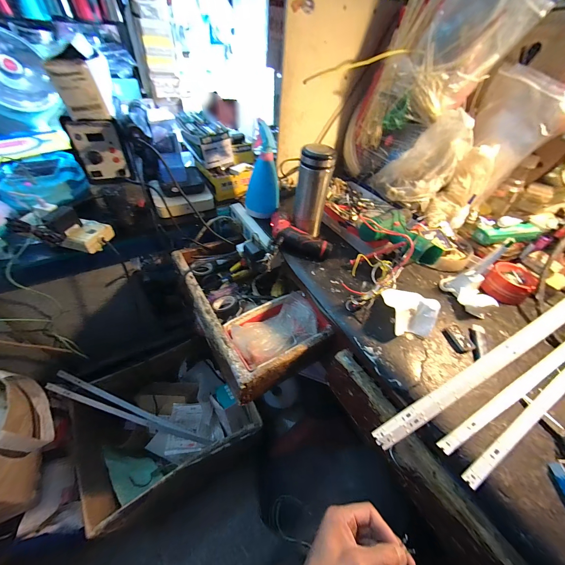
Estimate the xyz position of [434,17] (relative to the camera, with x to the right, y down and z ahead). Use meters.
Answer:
(0.327, -0.571, 0.546)

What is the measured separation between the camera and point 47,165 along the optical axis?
2.055ft

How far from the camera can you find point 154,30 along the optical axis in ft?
5.925

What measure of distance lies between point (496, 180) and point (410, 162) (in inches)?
8.45

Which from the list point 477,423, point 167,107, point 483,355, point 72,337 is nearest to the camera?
point 477,423

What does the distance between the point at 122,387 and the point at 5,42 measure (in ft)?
7.109

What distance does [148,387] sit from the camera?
0.829 metres

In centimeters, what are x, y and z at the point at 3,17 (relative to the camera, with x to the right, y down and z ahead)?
(-174.8, -165.7, 159.0)

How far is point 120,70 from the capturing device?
6.357 feet

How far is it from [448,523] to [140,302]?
853 mm

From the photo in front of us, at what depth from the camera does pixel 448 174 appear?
615mm

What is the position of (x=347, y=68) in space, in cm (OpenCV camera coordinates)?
(16.6, -54.2, 64.3)

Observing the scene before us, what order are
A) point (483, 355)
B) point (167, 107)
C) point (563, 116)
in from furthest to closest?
point (167, 107) → point (563, 116) → point (483, 355)

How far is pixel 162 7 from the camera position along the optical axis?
75.37 inches

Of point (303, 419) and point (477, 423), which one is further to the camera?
point (303, 419)

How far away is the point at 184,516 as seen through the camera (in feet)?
2.826

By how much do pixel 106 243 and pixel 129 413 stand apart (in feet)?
1.850

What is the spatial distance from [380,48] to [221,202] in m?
0.571

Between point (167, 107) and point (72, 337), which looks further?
point (167, 107)

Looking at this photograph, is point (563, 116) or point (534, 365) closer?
point (534, 365)

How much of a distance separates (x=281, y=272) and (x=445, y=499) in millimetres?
526

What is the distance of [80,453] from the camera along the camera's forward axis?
0.673 metres

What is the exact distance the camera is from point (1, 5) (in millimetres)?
1565
